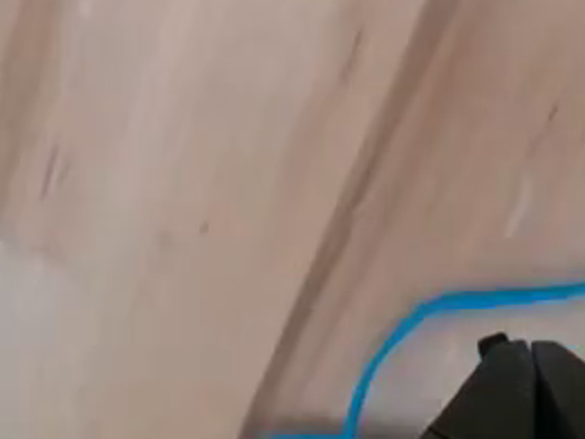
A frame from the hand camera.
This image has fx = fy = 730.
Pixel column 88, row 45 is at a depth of 158 mm.
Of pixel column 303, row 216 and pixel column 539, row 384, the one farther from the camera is pixel column 303, row 216.
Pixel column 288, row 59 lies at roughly 149 mm from the camera.
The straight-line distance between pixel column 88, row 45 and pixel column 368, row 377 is 88 mm.
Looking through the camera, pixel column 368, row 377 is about 157 mm away.
